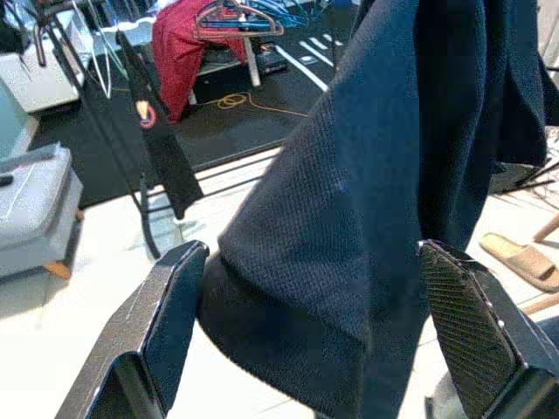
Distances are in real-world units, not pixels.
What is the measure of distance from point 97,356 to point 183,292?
0.02m

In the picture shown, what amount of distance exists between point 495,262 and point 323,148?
124.3 centimetres

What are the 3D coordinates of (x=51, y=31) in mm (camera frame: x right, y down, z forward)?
(-597, -455, 904)

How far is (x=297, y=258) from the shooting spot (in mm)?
83

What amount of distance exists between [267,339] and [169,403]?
31 millimetres

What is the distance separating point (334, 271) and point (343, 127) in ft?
0.12

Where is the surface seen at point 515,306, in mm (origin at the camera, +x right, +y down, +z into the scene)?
(48, 21, 73)

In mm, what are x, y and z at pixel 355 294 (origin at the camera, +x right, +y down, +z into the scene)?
(19, 23, 93)

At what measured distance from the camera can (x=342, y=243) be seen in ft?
0.28

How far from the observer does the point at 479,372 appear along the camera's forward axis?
0.07 metres

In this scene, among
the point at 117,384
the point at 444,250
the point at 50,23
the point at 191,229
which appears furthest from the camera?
the point at 191,229

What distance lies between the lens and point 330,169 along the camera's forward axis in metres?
0.09

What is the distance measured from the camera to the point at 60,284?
115.2 centimetres

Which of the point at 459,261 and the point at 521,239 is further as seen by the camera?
the point at 521,239

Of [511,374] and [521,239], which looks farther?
[521,239]

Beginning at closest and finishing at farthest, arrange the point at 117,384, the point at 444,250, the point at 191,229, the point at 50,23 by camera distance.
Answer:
the point at 117,384 → the point at 444,250 → the point at 50,23 → the point at 191,229

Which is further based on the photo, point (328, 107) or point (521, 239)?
point (521, 239)

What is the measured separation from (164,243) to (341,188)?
126.0cm

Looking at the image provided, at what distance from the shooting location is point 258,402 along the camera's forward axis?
34.05 inches

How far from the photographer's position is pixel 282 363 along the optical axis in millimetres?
97

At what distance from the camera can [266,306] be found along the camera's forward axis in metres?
0.10

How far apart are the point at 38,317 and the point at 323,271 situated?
1.29 meters

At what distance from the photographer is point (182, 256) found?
0.290 feet
